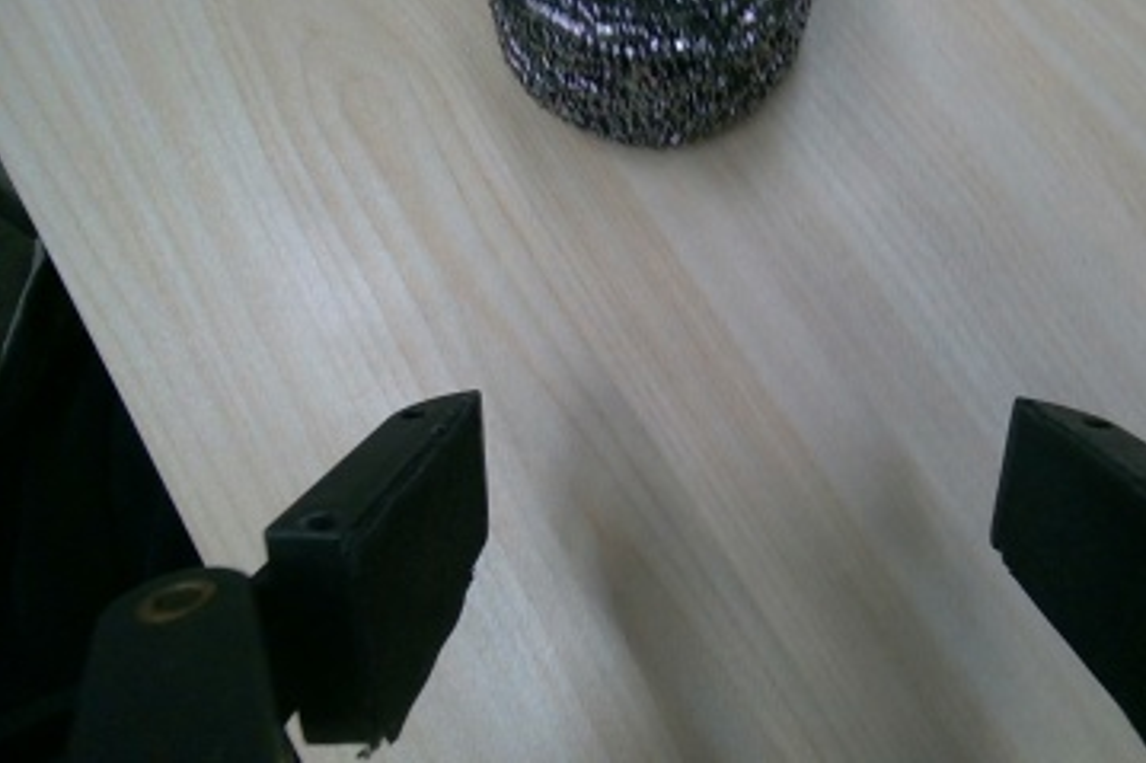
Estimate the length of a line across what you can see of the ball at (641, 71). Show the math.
Real size ≈ 5.1 cm
Edges: (512, 71), (786, 71)
Apparent size = 786 − 512 = 274 px
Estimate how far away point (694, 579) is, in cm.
12.3
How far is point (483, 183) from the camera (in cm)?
13.7
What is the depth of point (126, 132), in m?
0.145
